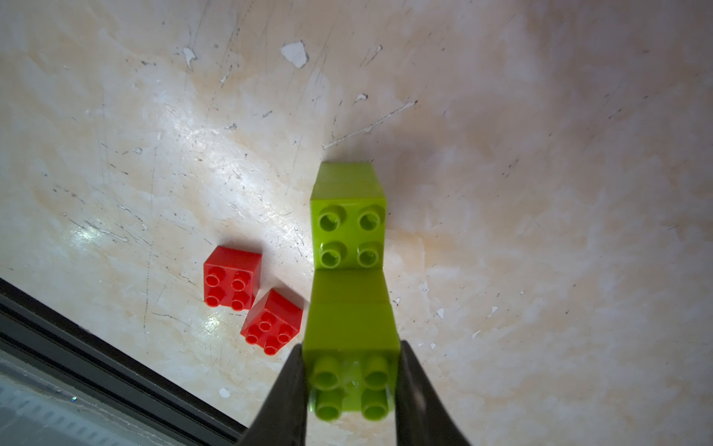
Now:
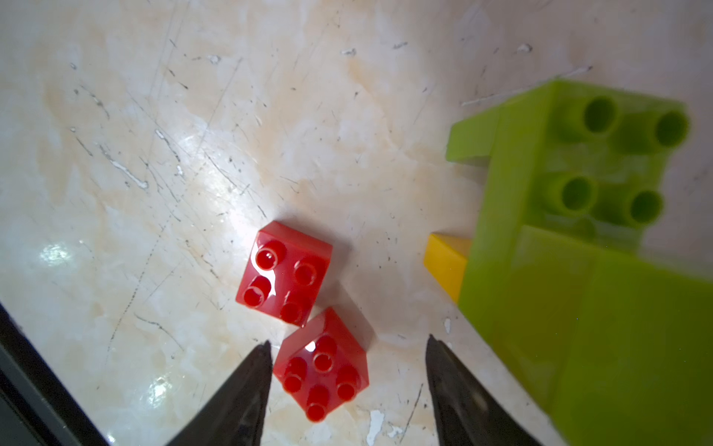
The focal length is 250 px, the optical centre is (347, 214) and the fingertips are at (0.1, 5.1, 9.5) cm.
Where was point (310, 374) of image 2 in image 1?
[262, 332]
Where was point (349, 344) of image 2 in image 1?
[287, 310]
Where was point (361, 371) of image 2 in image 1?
[294, 325]
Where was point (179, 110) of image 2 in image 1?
[128, 189]
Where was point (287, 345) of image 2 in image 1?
[248, 317]
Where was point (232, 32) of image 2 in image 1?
[142, 129]
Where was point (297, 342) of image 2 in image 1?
[252, 316]
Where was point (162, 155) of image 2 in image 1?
[129, 219]
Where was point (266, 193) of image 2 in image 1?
[206, 230]
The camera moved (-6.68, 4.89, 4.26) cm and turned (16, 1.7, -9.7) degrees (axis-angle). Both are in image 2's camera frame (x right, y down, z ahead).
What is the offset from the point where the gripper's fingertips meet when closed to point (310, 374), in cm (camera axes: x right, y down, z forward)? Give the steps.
Same point in image 1: (262, 332)
Lens distortion: small
Corrected for the turn = (262, 332) rotated by (-16, -1.7, 9.7) degrees = (207, 413)
Disparity in x = 207 − 310 = -103 px
Pixels from centre = 207 − 347 = -140 px
Depth = (focal length × move right − pixels from centre × move ahead) / disparity = (250 × (-6.68) − (-140) × 4.26) / (-103) = (-1670 − (-596.4)) / (-103) = -1073.6 / (-103) = 10.4 cm
Right of the camera ≈ -1.6 cm
Down from the camera ≈ 6.2 cm
Offset = (right, down, depth) − fingertips = (-1.6, 6.2, 10.4) − (0.1, 5.1, 9.5) = (-1.7, 1.1, 0.9) cm
Between the fingers? maybe
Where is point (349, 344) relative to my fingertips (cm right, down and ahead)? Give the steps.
Same point in image 1: (287, 310)
Lens distortion: small
Corrected for the turn = (287, 310) rotated by (-16, -1.7, 9.7) degrees = (244, 388)
Disparity in x = 244 − 349 = -105 px
Pixels from centre = 244 − 347 = -103 px
Depth = (focal length × move right − pixels from centre × move ahead) / disparity = (250 × (-6.68) − (-103) × 4.26) / (-105) = (-1670 − (-438.78)) / (-105) = -1231.22 / (-105) = 11.7 cm
Right of the camera ≈ 0.1 cm
Down from the camera ≈ 5.7 cm
Offset = (right, down, depth) − fingertips = (0.1, 5.7, 11.7) − (0.1, 5.1, 9.5) = (0.0, 0.6, 2.2) cm
Between the fingers? no
